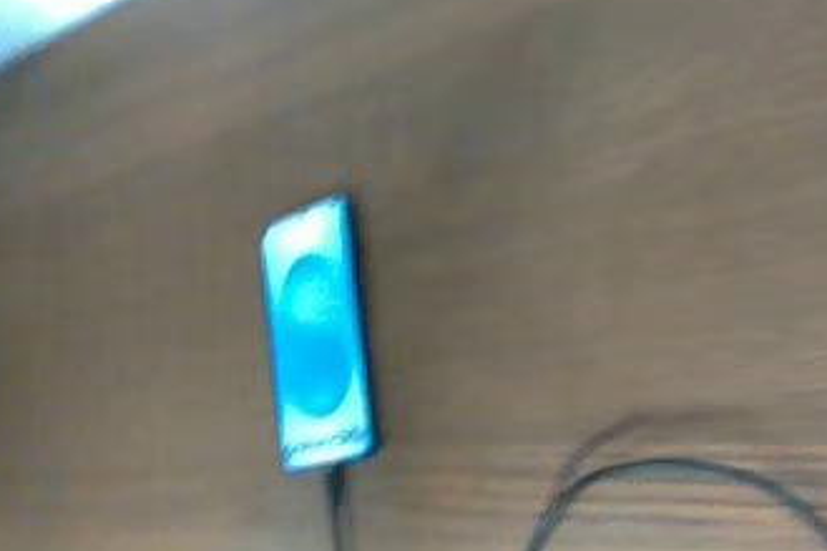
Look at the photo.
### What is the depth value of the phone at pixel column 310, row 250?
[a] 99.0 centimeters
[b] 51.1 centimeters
b

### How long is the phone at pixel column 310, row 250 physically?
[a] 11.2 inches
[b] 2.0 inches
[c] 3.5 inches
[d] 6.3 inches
d

